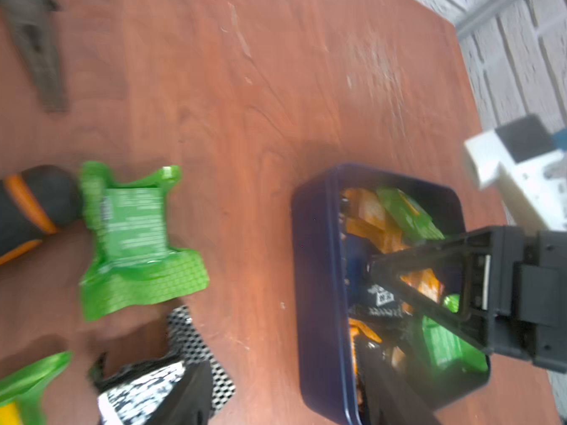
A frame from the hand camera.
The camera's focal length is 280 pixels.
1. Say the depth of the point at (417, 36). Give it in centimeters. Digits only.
49.4
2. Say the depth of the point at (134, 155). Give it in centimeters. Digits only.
21.9
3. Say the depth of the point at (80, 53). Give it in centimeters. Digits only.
21.1
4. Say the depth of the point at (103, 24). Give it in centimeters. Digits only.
22.4
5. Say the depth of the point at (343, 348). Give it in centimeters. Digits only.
21.2
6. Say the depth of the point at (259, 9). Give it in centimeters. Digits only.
31.3
